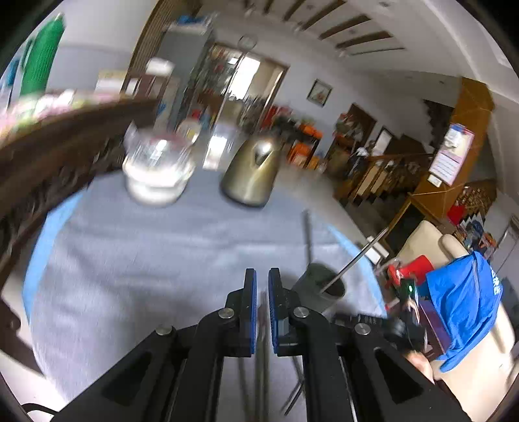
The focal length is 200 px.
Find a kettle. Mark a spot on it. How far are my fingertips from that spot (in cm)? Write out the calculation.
Where the fingertips would meet: at (258, 274), depth ~ 13.1 cm
Kettle: at (247, 182), depth ~ 56.0 cm
Ahead = object depth - fingertip depth = 56.0 - 13.1 = 42.9 cm
Right of the fingertips ~ -3.2 cm
Down from the fingertips ~ -15.0 cm
Distance = sqrt(ahead**2 + right**2 + down**2) = sqrt(42.9**2 + (-3.2)**2 + (-15.0)**2) = 45.6 cm
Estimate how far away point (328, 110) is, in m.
4.06
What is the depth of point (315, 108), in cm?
402.0
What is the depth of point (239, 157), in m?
0.56
